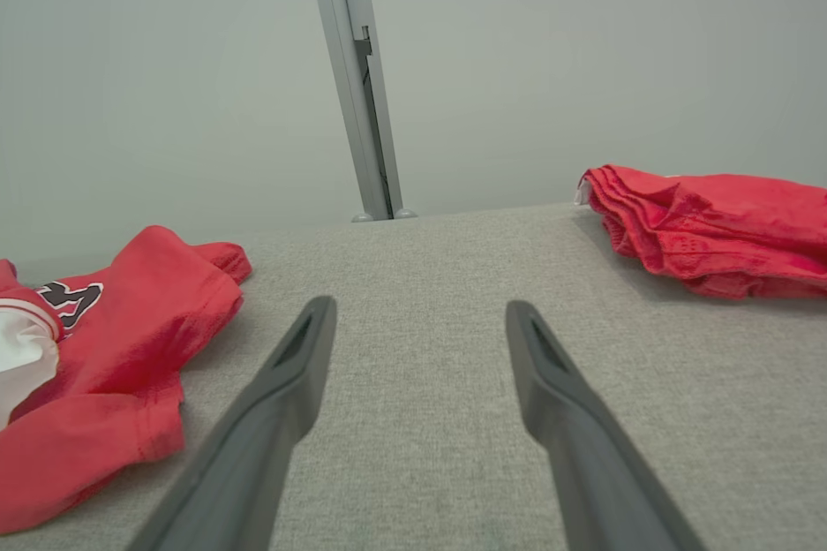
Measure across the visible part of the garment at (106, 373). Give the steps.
Actual span ≈ 15.8 cm
Endpoints: (13, 531), (184, 242)
Apparent span = √((184 − 13)² + (531 − 242)²) = 336 px
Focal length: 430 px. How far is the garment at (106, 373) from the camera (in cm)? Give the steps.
Distance = focal length × actual span ÷ apparent span = 430 × 15.8 ÷ 336 = 20.2 cm
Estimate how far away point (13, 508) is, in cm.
16.2
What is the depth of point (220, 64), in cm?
56.9
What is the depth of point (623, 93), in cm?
56.2
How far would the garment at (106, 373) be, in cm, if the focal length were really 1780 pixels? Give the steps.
Distance = focal length × actual span ÷ apparent span = 1780 × 15.8 ÷ 336 = 83.7 cm
